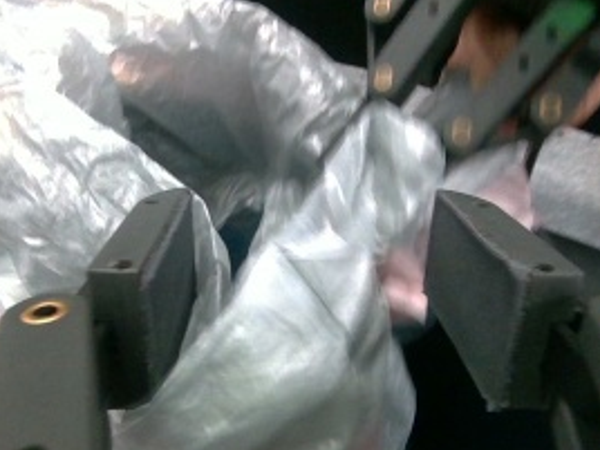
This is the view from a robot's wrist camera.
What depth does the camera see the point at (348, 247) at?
14.1 centimetres
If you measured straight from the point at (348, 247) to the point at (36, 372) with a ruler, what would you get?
9.5 centimetres
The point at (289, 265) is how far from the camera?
13.8 centimetres
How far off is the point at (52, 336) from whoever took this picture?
6.6 centimetres
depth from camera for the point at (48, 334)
6.6 centimetres
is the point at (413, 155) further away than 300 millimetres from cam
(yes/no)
no
